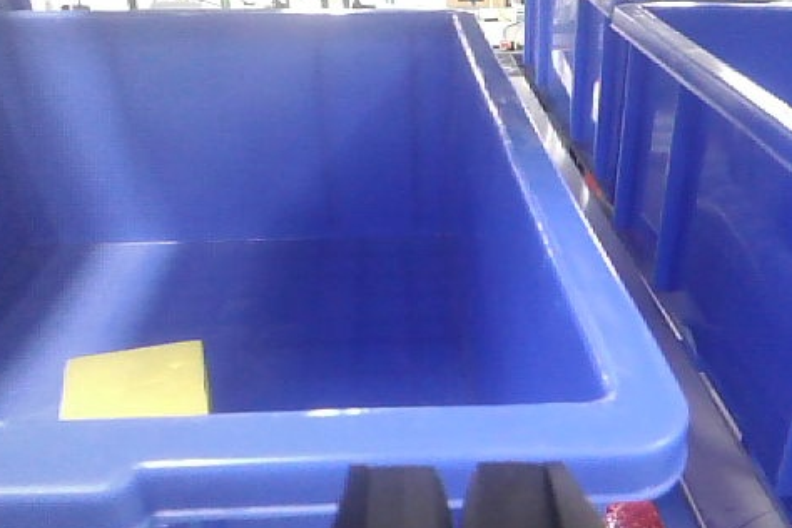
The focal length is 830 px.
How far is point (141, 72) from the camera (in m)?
0.56
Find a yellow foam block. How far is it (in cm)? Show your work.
Pixel: (151, 381)
Opposite edges: (64, 383), (206, 377)
Size in the image = √((206 - 64)² + (383 - 377)²) = 142 px
Real size ≈ 6.4 cm
Distance from the camera = focal length · real size / size in the image = 830 · 6.4 / 142 = 37.4 cm
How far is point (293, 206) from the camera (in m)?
0.60
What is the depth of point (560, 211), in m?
0.29
